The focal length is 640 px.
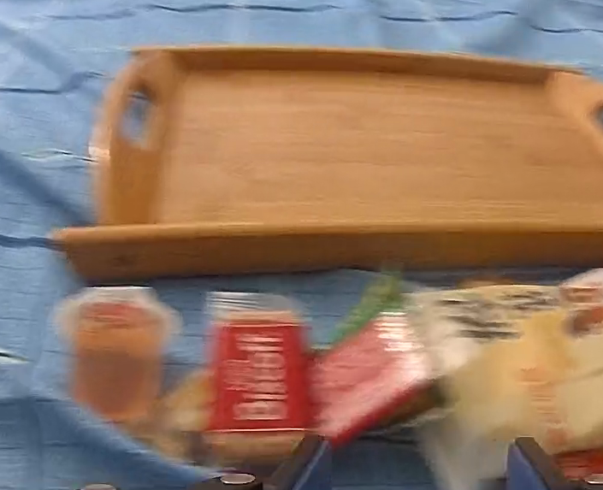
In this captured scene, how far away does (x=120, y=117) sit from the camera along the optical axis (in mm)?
347

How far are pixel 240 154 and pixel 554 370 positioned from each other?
22.8 centimetres

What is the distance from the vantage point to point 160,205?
33.0 cm

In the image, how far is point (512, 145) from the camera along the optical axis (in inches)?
16.02

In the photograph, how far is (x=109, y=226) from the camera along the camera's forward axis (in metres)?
0.280

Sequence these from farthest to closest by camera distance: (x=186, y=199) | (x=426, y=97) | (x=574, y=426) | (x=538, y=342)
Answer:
(x=426, y=97) > (x=186, y=199) > (x=538, y=342) > (x=574, y=426)

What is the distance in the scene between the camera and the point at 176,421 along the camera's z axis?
8.42 inches

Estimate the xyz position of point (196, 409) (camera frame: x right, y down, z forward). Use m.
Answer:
(-0.038, 0.056, 0.217)

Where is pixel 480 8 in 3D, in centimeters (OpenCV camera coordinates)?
(19.8, -28.0, 68.9)

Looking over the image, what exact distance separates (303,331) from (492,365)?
0.070 m

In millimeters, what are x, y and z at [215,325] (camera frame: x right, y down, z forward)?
(-32, 29, 234)

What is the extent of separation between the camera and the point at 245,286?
11.35 inches

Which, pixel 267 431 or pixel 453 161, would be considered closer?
pixel 267 431

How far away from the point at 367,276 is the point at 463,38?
404 mm

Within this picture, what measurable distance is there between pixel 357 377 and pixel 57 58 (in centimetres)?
40.9

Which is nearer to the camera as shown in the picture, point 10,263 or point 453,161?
point 10,263

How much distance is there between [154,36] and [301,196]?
31.5cm

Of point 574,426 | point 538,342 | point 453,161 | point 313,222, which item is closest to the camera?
point 574,426

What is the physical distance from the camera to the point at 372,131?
407 millimetres

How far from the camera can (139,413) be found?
8.50 inches

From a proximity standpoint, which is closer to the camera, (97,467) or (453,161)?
(97,467)

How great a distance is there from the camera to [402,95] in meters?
0.460

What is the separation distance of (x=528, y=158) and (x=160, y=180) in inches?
9.03
